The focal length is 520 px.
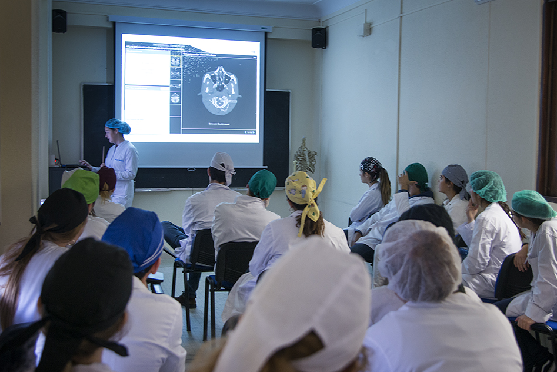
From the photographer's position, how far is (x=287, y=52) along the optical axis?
7353 millimetres

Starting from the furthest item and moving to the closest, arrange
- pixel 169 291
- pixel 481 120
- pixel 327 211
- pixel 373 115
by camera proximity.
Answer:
1. pixel 327 211
2. pixel 373 115
3. pixel 169 291
4. pixel 481 120

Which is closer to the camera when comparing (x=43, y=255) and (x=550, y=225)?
(x=43, y=255)

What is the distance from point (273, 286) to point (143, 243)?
1.31 metres

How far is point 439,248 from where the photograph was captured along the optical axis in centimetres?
149

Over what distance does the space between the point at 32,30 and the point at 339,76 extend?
4.55 meters

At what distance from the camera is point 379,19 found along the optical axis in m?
5.82

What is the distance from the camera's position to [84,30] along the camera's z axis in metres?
6.43

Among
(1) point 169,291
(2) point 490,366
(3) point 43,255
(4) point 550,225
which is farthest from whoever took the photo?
(1) point 169,291

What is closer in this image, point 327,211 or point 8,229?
point 8,229

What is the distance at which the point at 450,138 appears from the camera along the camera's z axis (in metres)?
4.69

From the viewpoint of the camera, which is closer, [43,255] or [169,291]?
[43,255]

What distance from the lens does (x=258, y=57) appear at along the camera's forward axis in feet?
23.0

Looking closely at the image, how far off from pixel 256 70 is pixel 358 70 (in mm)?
1466

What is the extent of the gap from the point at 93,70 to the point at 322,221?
15.3 feet

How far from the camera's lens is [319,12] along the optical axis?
7.21 meters

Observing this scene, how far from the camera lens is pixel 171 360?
1684 mm

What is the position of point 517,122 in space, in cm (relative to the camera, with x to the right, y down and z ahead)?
(180, -48, 390)

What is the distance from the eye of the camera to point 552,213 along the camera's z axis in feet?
9.80

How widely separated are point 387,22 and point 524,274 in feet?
11.2

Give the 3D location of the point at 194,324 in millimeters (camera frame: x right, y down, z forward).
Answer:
(-661, 1095, 4171)

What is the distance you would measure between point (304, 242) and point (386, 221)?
4068 mm

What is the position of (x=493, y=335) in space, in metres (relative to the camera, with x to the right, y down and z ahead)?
(0.56, 0.39, 1.38)
